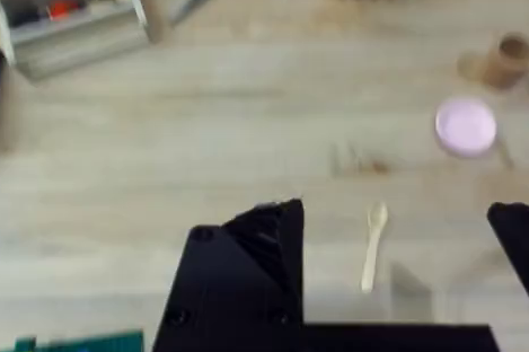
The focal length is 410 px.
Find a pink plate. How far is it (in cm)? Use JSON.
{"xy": [466, 128], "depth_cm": 54.6}
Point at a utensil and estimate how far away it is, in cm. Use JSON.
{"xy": [373, 245], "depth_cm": 49.6}
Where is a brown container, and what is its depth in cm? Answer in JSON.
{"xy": [511, 59], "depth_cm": 56.1}
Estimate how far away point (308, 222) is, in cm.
50.5
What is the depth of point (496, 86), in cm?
56.3
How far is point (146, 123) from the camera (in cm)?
55.1
